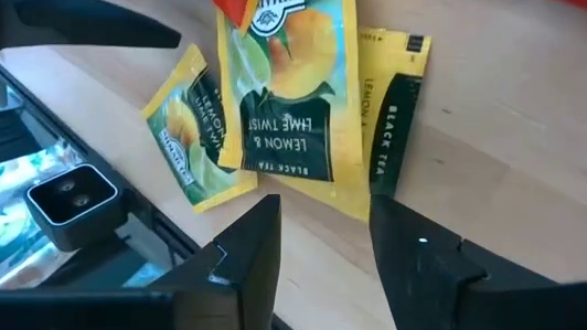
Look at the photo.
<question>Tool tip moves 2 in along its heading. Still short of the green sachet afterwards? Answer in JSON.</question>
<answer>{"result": false}</answer>
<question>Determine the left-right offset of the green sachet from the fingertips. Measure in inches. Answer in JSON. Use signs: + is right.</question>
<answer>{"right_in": -0.5}</answer>
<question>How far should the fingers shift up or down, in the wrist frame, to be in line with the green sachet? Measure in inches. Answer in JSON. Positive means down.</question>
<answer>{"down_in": -1.5}</answer>
